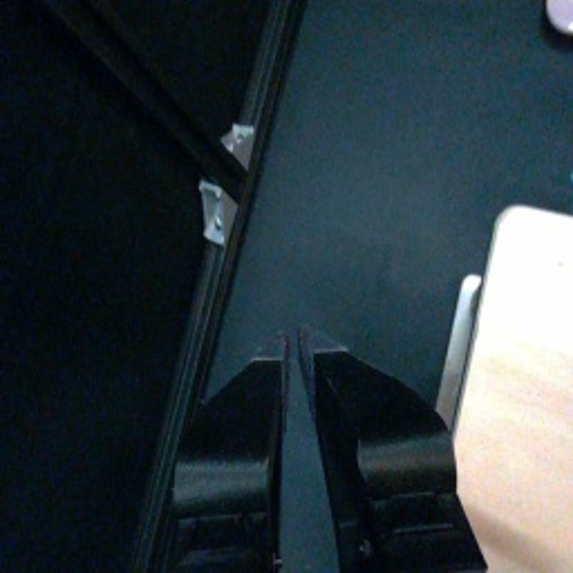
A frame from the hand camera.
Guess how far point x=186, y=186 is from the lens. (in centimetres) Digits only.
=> 31.1
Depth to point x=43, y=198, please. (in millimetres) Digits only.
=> 204
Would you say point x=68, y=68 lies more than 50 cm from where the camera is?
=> No.
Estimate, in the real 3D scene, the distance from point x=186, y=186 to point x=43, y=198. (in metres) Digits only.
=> 0.123
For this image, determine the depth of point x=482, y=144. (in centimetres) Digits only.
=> 31.0
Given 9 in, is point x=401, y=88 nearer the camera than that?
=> No.
